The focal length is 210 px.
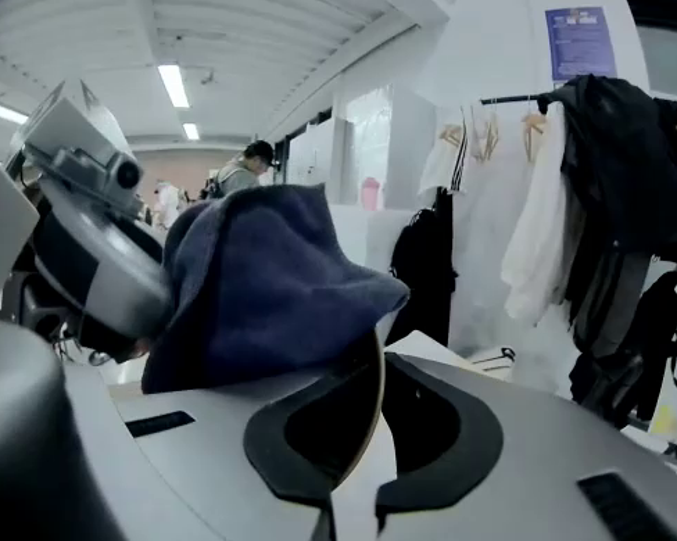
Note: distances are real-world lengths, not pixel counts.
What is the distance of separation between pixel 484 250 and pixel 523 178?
15.72 inches

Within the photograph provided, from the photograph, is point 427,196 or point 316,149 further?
point 316,149

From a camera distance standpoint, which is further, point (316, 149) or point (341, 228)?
point (316, 149)

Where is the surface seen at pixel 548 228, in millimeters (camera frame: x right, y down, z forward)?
(540, -103, 371)

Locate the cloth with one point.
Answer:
[268, 283]

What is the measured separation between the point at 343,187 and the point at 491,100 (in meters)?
0.96

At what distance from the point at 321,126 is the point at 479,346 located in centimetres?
170.1

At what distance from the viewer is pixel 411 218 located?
3.292 feet

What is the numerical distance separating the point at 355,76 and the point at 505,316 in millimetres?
2255

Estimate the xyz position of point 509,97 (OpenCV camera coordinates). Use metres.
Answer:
(0.616, -0.655, 0.467)

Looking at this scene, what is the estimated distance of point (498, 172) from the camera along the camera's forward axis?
0.74 meters

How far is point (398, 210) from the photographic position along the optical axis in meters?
1.03

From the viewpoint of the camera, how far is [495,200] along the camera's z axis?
78.8cm

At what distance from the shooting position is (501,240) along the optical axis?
800 millimetres

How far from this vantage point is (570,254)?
0.46 meters

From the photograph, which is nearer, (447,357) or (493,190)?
(447,357)

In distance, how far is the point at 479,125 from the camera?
1.926ft

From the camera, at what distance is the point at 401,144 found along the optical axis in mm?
912
